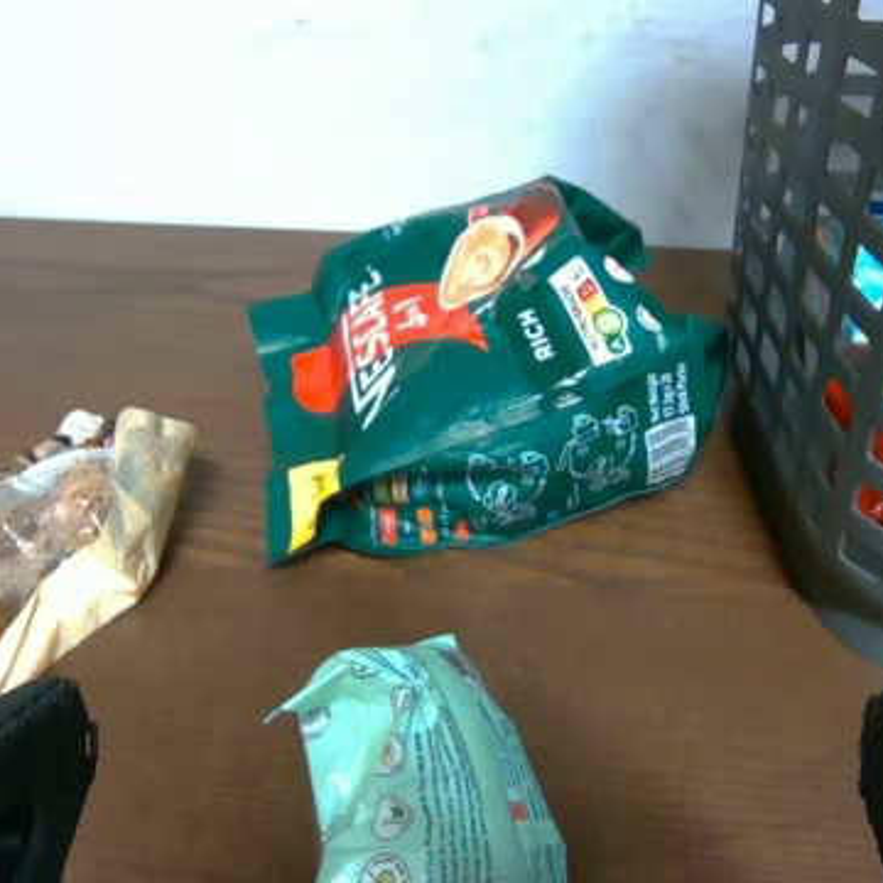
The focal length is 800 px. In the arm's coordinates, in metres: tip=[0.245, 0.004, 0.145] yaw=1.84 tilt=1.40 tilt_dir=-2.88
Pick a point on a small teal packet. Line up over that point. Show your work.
Small teal packet: pixel (432, 813)
Spot straight below the gripper: below the picture
Offset right in the picture ≈ -0.006 m
Offset up in the picture ≈ 0.050 m
Picture right, in the arm's axes = (cos(yaw), sin(yaw)) = (cos(1.84), sin(1.84)) = (-0.266, 0.964)
Picture up, in the arm's axes = (-sin(yaw), cos(yaw)) = (-0.964, -0.266)
Move = offset right × picture right + offset up × picture up = -0.006 × (-0.266, 0.964) + 0.050 × (-0.964, -0.266) = (-0.047, -0.019) m
New position = tip + move = (0.245, 0.004) + (-0.047, -0.019) = (0.198, -0.015) m
Distance to move = √((-0.047)² + (-0.019)²) = 0.051 m
Lined up already (within 0.02 m)? 0.051 ≥ 0.02, so no
